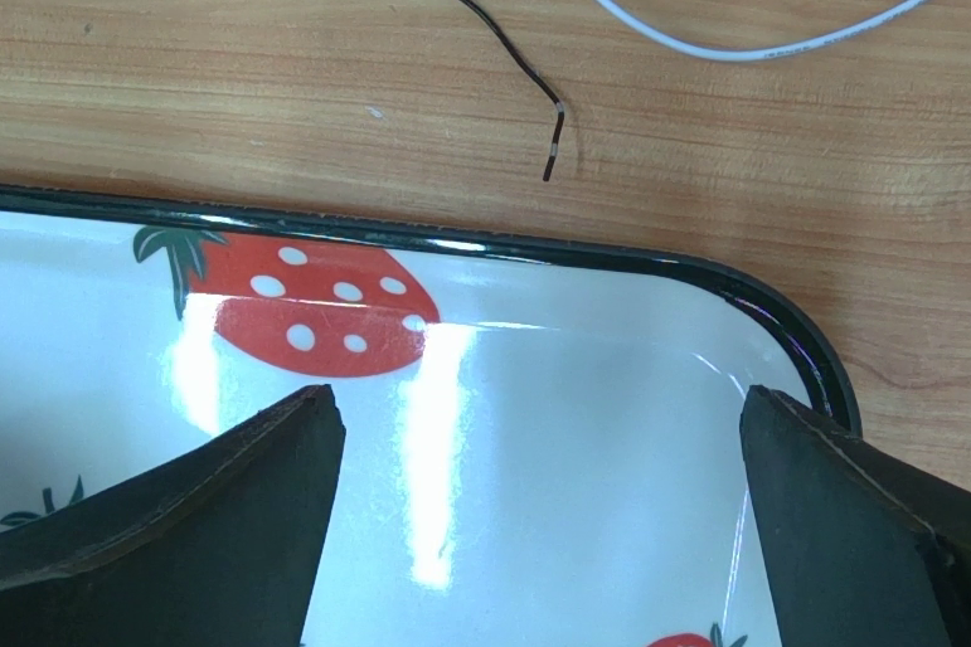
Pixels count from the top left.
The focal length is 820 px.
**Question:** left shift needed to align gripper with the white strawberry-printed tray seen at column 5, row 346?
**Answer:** Yes

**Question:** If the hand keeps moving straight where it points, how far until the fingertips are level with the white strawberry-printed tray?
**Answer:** 54 mm

